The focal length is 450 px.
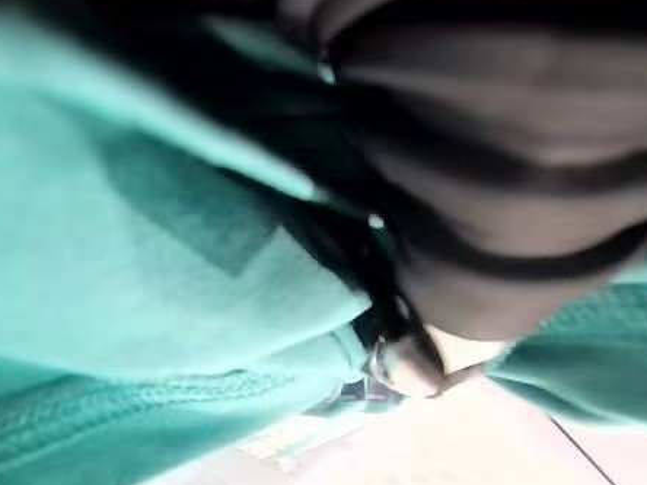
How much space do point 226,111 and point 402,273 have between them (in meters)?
0.040

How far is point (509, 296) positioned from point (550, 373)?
0.028 metres

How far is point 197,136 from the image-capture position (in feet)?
0.220

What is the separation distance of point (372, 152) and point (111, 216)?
39 millimetres

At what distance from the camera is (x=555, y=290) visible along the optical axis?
0.069 metres

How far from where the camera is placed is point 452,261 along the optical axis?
2.84 inches

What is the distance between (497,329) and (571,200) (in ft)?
0.097

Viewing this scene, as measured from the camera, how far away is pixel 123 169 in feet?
0.213

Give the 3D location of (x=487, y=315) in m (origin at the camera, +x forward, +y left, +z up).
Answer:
(0.077, -0.027, -0.012)

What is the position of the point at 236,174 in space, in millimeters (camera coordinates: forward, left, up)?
(74, 14, 11)

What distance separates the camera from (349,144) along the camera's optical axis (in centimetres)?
8.1

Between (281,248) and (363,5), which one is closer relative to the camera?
(363,5)

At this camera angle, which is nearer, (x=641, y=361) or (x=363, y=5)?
(x=363, y=5)

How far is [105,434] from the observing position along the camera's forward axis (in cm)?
8.2

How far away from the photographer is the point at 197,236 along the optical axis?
72 mm

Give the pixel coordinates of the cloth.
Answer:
(25, 270)

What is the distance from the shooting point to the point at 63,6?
60 mm
